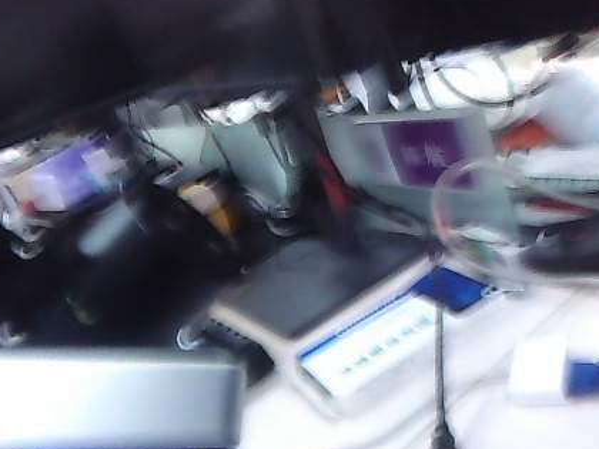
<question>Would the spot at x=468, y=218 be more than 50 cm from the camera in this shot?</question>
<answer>yes</answer>
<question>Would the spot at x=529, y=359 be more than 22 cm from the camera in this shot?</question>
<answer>yes</answer>
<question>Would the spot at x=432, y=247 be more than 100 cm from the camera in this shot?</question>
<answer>no</answer>
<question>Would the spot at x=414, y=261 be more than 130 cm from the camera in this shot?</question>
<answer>no</answer>
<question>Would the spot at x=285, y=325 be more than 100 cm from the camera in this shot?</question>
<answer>no</answer>
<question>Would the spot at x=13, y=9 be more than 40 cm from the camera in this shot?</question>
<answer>yes</answer>
